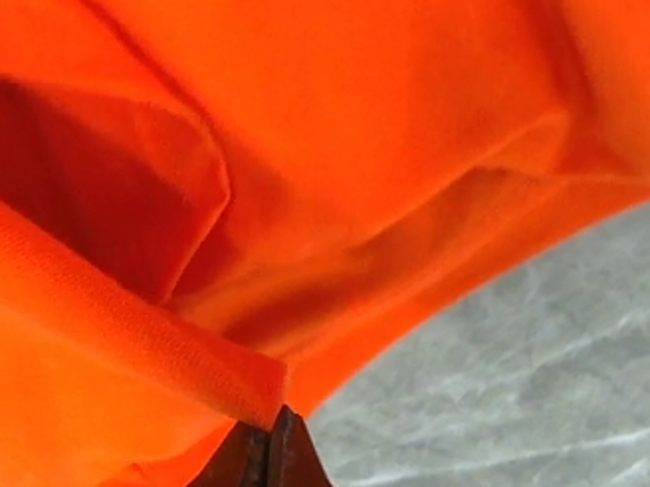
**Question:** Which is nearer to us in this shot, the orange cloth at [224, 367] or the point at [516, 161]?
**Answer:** The closer one is the orange cloth at [224, 367].

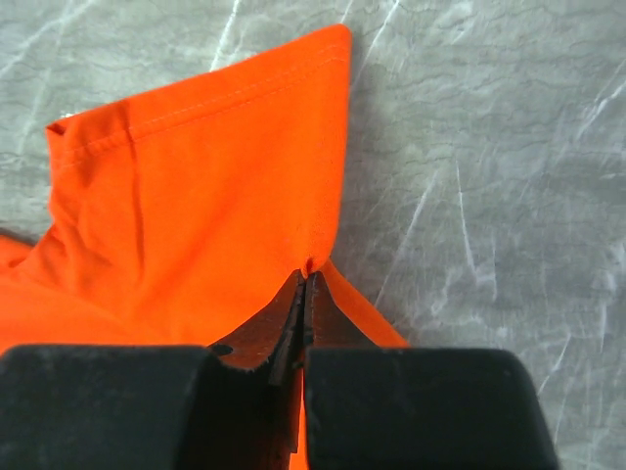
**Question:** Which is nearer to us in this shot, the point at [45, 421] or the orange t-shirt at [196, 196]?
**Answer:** The closer one is the point at [45, 421].

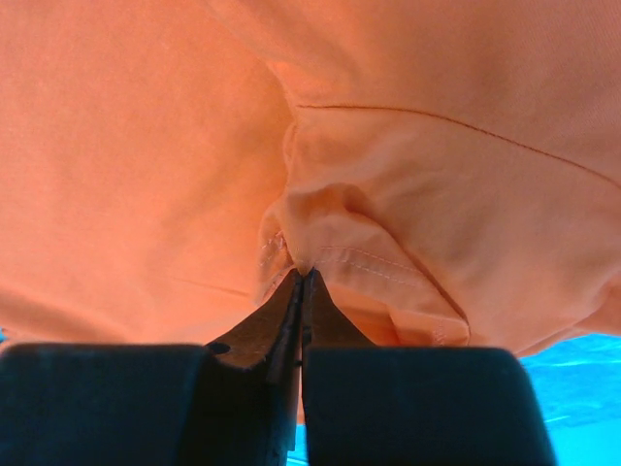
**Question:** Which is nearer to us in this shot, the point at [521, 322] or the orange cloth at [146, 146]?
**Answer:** The closer one is the orange cloth at [146, 146].

